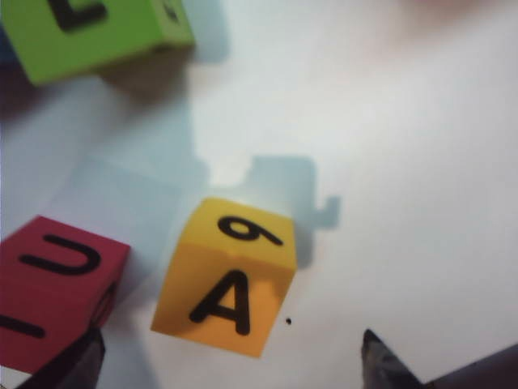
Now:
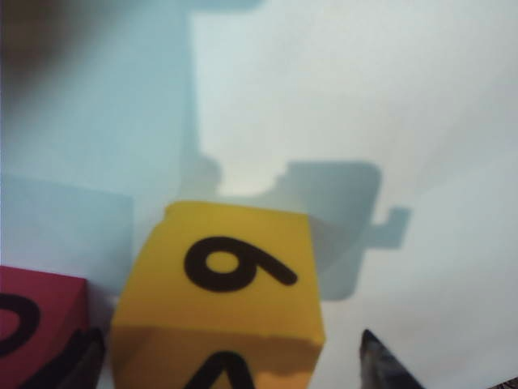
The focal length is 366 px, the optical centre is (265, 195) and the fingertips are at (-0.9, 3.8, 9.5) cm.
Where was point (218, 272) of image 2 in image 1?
[237, 232]
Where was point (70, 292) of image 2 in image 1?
[119, 252]
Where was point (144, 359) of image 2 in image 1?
[189, 269]
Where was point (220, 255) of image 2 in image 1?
[238, 224]
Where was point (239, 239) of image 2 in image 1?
[249, 220]
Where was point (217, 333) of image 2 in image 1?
[236, 257]
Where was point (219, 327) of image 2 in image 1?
[238, 254]
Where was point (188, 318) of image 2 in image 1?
[221, 246]
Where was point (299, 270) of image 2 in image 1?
[284, 240]
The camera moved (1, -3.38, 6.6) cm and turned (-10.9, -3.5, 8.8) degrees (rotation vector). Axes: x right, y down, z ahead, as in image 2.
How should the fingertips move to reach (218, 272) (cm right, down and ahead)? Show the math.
In image 1: (237, 232)
Lens distortion: small
Corrected for the turn = (237, 232) rotated by (10.9, 3.5, -8.8) degrees = (260, 165)
Disparity in y = 165 − 272 = -107 px
Pixels from centre = 165 − 195 = -30 px
Depth = (focal length × move down − pixels from centre × move ahead) / disparity = (366 × (-3.38) − (-30) × 6.6) / (-107) = (-1237.08 − (-198)) / (-107) = -1039.08 / (-107) = 9.7 cm
Right of the camera = (x − centre x) × depth / focal length = (218 − 265) × 9.7 / 366 = -1.2 cm
Down from the camera = (y − centre y) × depth / focal length = (272 − 195) × 9.7 / 366 = 2.0 cm
From the fingertips = (right, down, depth) − fingertips = (-1.2, 2.0, 9.7) − (-0.9, 3.8, 9.5) = (-0.3, -1.8, 0.2) cm
Between the fingers? maybe
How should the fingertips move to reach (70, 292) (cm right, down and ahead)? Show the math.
In image 1: (119, 252)
Lens distortion: small
Corrected for the turn = (119, 252) rotated by (10.9, 3.5, -8.8) degrees = (151, 201)
Disparity in y = 201 − 292 = -91 px
Pixels from centre = 201 − 195 = 6 px
Depth = (focal length × move down − pixels from centre × move ahead) / disparity = (366 × (-3.38) − 6 × 6.6) / (-91) = (-1237.08 − 39.6) / (-91) = -1276.68 / (-91) = 14.0 cm
Right of the camera = (x − centre x) × depth / focal length = (70 − 265) × 14.0 / 366 = -7.5 cm
Down from the camera = (y − centre y) × depth / focal length = (292 − 195) × 14.0 / 366 = 3.7 cm
From the fingertips = (right, down, depth) − fingertips = (-7.5, 3.7, 14.0) − (-0.9, 3.8, 9.5) = (-6.6, -0.1, 4.5) cm
Between the fingers? no
